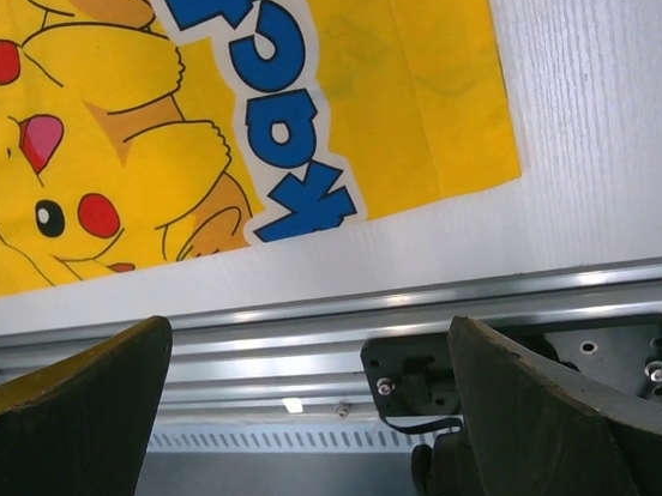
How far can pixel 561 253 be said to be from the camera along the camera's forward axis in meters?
0.285

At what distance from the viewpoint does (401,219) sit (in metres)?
0.296

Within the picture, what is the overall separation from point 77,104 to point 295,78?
0.145 meters

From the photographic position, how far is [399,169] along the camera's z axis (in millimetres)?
278

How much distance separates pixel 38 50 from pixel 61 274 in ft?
0.584

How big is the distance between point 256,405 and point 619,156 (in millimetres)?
324

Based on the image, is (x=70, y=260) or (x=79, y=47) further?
(x=70, y=260)

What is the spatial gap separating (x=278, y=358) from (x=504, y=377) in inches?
11.27

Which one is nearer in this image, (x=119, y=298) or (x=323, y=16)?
(x=323, y=16)

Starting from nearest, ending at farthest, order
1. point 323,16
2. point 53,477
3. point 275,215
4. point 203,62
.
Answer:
point 53,477, point 323,16, point 203,62, point 275,215

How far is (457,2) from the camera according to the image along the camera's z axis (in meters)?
0.233

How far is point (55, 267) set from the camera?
377mm

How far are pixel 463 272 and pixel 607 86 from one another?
0.130 meters

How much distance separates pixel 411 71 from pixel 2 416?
238mm

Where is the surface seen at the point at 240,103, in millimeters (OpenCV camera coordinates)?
(-54, -86, 279)

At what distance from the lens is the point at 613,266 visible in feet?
0.946

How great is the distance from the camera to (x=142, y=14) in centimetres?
26.4

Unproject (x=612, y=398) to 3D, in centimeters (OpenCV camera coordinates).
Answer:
(5.0, 2.7, 8.4)

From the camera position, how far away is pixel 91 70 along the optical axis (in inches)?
11.12

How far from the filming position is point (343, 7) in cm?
24.5

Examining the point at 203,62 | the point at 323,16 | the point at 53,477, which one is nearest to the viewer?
the point at 53,477

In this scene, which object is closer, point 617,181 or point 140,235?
point 617,181

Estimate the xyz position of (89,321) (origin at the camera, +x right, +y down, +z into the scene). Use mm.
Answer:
(-213, 65, 407)
